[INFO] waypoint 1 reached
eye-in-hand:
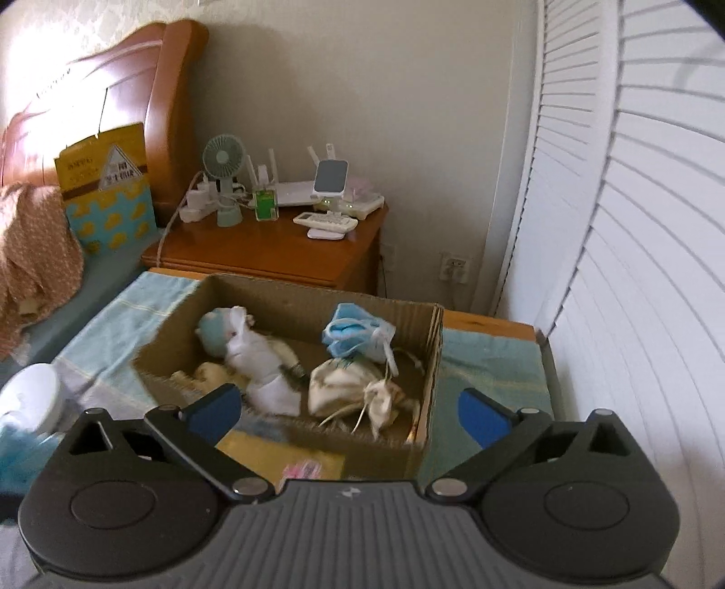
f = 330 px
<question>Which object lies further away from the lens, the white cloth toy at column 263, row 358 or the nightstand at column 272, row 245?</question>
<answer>The nightstand</answer>
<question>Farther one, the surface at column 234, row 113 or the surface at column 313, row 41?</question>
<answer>The surface at column 234, row 113</answer>
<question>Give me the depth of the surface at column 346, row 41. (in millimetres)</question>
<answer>Approx. 630 millimetres</answer>
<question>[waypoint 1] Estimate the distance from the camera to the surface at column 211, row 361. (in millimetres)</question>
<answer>Approx. 302 millimetres</answer>
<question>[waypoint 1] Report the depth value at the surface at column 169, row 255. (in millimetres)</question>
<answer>Approx. 634 millimetres</answer>
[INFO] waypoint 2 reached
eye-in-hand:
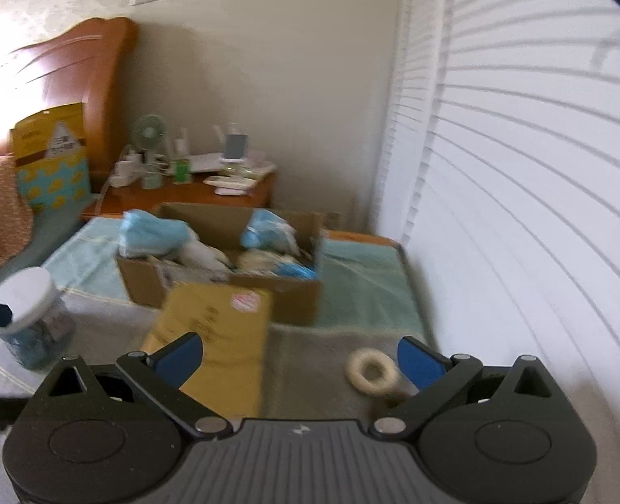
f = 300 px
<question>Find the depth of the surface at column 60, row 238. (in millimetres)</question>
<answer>Approx. 591 millimetres</answer>
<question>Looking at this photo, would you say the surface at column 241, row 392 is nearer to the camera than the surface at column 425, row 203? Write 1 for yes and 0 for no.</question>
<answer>1</answer>
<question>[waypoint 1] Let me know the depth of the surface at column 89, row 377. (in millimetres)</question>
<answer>Approx. 296 millimetres</answer>
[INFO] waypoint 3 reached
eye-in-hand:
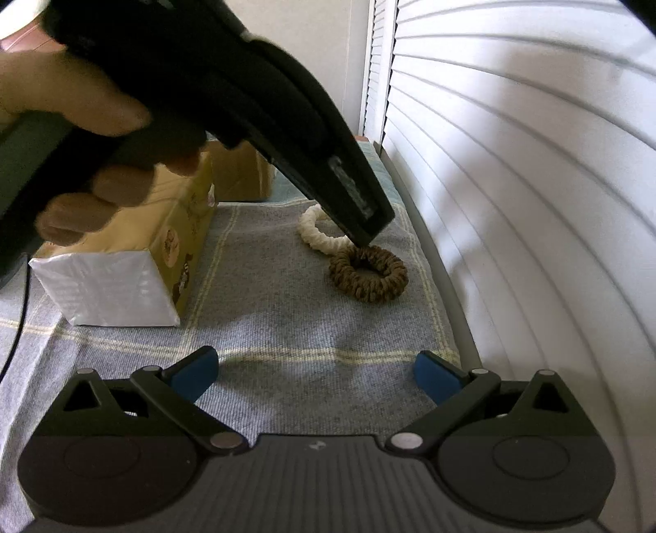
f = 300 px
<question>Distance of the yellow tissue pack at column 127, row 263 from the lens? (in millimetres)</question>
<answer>Approx. 130 millimetres</answer>
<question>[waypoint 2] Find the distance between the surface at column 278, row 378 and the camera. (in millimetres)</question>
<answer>Approx. 255 millimetres</answer>
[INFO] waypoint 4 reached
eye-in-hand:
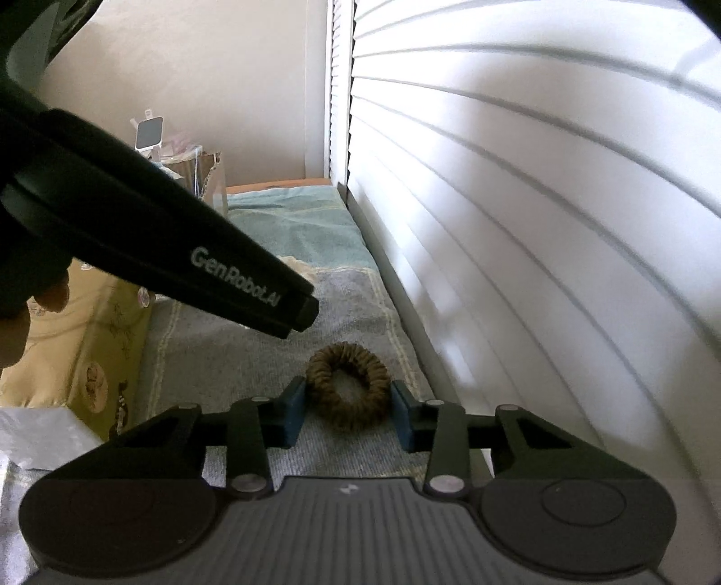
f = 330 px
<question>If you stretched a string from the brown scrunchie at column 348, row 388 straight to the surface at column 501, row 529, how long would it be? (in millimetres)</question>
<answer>Approx. 120 millimetres</answer>
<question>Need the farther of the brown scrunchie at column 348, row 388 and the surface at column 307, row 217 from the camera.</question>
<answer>The surface at column 307, row 217</answer>
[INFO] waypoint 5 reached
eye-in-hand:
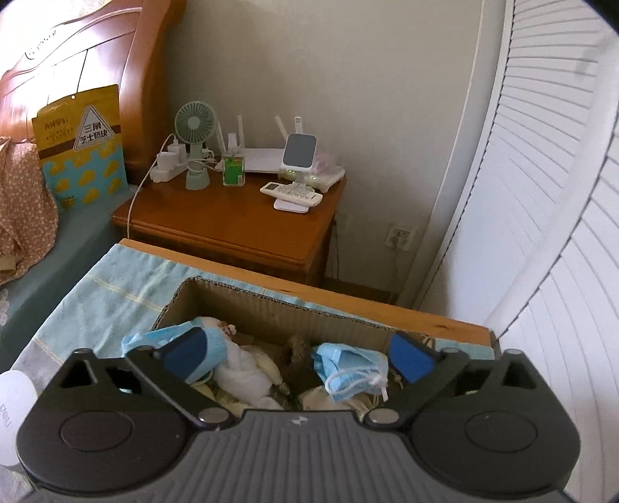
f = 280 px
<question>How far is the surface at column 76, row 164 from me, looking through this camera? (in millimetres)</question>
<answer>Approx. 546 millimetres</answer>
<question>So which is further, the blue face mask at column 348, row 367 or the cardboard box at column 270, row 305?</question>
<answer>The cardboard box</answer>
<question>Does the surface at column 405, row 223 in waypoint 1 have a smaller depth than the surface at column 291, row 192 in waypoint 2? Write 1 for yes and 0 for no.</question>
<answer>1</answer>
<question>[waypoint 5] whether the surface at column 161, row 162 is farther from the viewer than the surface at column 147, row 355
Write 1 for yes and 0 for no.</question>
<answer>1</answer>
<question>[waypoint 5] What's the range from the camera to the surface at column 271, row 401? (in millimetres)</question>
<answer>Approx. 215 millimetres</answer>
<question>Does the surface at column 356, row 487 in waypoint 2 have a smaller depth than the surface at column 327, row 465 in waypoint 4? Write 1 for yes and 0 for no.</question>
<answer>1</answer>
